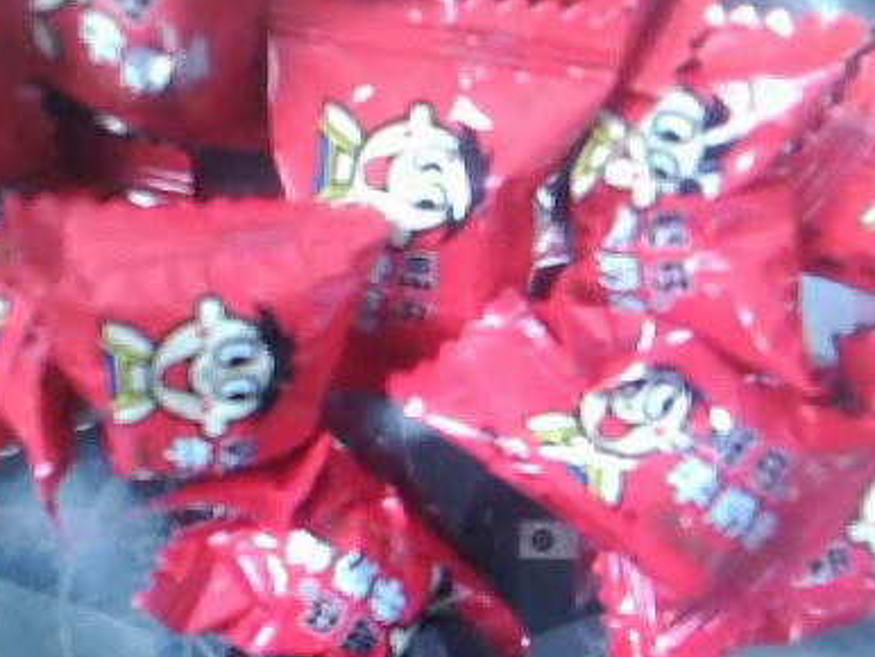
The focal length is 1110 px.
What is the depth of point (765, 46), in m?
0.099
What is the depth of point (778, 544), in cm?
10.4
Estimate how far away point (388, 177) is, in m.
0.103
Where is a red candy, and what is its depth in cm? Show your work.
Position in the image: (198, 327)
Edges: (192, 473), (198, 206)
Size in pixels = sqrt((198 - 192)^2 + (473 - 206)^2) = 267 px
True size ≈ 2.4 cm
Distance from the camera = focal length * true size / size in pixels = 1110 * 2.4 / 267 = 10.0 cm
